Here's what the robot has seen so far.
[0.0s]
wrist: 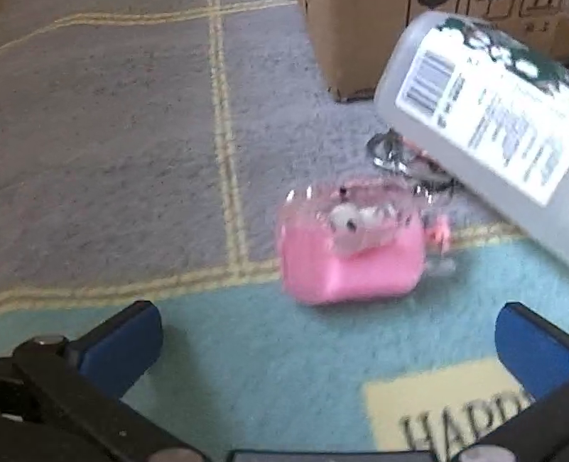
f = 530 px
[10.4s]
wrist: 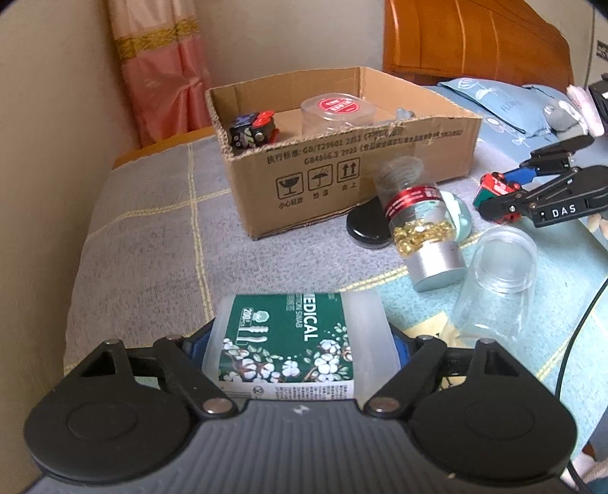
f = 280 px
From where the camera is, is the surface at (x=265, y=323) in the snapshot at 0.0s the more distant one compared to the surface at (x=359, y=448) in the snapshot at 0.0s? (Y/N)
Y.
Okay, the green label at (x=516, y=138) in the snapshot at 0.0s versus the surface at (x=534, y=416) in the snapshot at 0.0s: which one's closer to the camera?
surface at (x=534, y=416) in the snapshot at 0.0s
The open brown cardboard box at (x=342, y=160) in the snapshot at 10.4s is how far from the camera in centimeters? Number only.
20.2
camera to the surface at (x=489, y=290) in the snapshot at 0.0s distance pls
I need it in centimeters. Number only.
15.8
